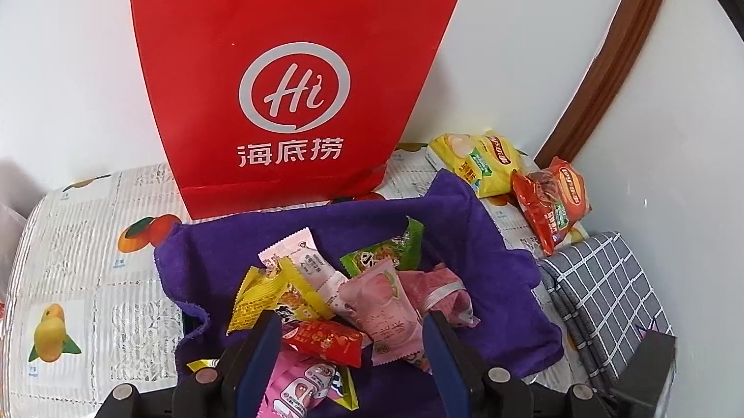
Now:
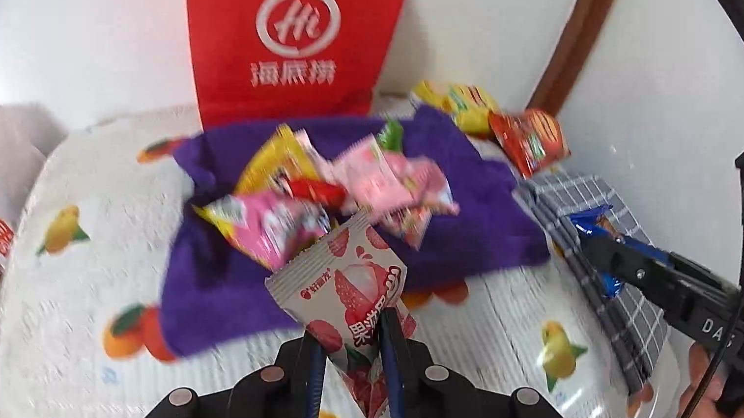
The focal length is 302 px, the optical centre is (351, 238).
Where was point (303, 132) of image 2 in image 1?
[307, 232]
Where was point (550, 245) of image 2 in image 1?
[565, 340]
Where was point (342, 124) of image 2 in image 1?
[351, 213]
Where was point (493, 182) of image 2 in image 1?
[517, 286]
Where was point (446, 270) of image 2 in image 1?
hidden
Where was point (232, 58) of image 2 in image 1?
[211, 139]
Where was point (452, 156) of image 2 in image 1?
[474, 245]
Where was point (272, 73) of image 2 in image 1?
[264, 155]
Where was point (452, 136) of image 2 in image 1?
[476, 220]
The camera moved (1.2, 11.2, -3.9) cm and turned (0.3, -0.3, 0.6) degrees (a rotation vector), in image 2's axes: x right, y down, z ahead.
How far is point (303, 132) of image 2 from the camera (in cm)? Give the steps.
Match in image 1: (307, 232)
Lens distortion: small
Without the rotation = (307, 232) rotated by (-0.3, 0.3, -0.6) degrees = (309, 234)
Shift in y = 234 − 132 = 102 px
Pixels from centre = 234 − 238 = -4 px
Depth = (focal length × move down − pixels from centre × move ahead) ÷ shift = (302 × 11.2 − (-4) × (-3.9)) ÷ 102 = (3382.4 − 15.6) ÷ 102 = 3366.8 ÷ 102 = 33.0 cm
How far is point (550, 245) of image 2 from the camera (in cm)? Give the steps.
Match in image 1: (565, 340)
Lens distortion: too large to triangulate
Depth by eye ≈ 32.5 cm
